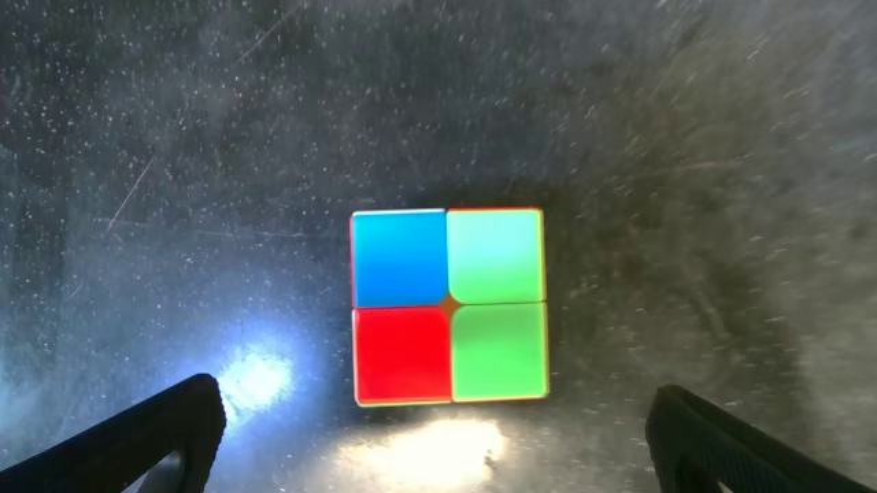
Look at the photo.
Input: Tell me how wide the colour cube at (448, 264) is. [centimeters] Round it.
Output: 5 cm.
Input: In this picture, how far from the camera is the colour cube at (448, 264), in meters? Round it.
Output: 0.11 m.
